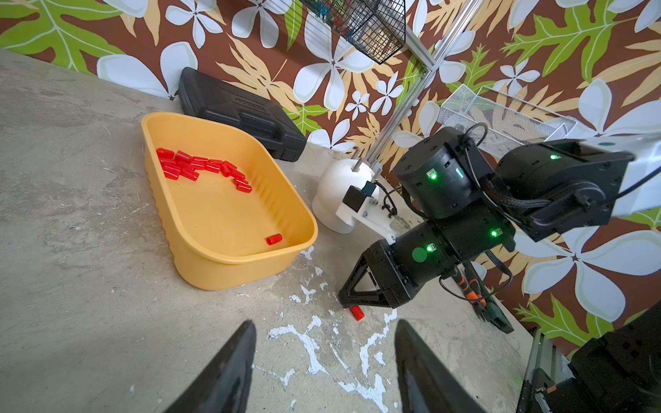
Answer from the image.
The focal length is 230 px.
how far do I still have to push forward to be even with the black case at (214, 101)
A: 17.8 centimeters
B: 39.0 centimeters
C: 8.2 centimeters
B: 39.0 centimeters
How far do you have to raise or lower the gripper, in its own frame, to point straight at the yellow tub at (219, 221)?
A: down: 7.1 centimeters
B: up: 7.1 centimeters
A: down: 7.1 centimeters
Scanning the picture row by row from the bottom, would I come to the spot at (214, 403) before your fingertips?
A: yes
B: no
A: yes
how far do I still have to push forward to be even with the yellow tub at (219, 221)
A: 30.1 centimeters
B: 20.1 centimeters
B: 20.1 centimeters
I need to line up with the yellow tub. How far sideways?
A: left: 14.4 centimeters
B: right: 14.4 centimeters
A: left: 14.4 centimeters
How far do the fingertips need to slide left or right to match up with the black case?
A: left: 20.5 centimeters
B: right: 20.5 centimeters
A: left: 20.5 centimeters
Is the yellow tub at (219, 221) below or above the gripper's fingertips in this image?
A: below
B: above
B: above
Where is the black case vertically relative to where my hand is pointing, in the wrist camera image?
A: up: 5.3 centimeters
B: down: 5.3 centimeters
A: up: 5.3 centimeters
